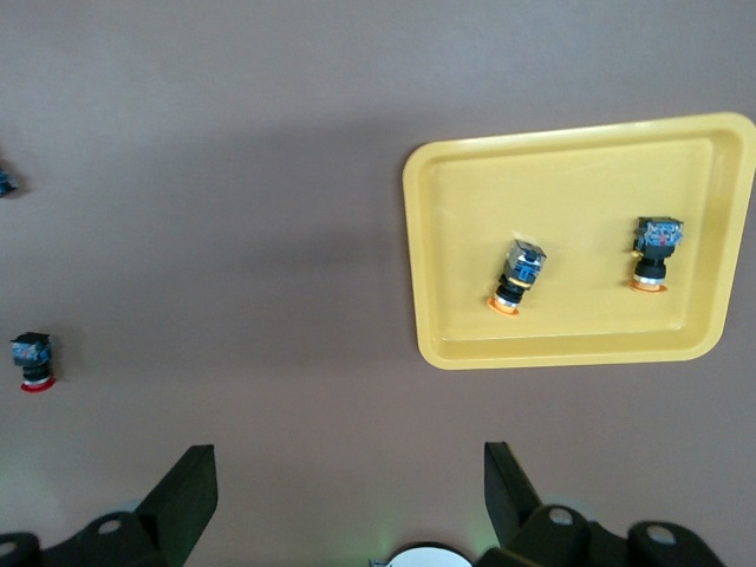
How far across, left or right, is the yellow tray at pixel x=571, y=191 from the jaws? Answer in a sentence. The side-to-side move that centers the gripper on the yellow tray is 21.7 centimetres to the right.
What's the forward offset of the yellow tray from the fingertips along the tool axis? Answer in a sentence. In the gripper's forward direction, the gap from the tips to the yellow tray measures 33.5 centimetres.
